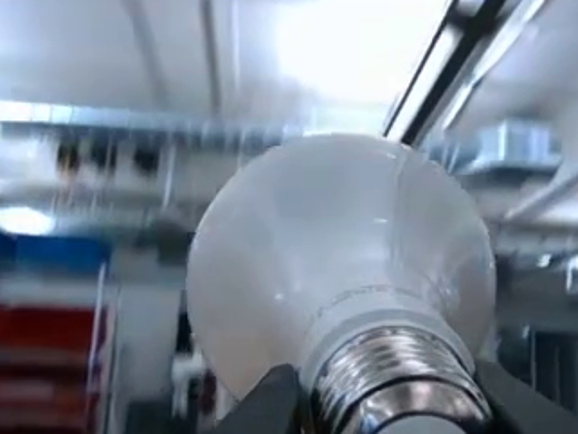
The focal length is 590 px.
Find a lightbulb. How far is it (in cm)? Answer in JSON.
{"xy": [341, 263], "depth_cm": 11.9}
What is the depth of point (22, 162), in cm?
418.2
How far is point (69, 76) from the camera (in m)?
3.643
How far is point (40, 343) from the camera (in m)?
3.061
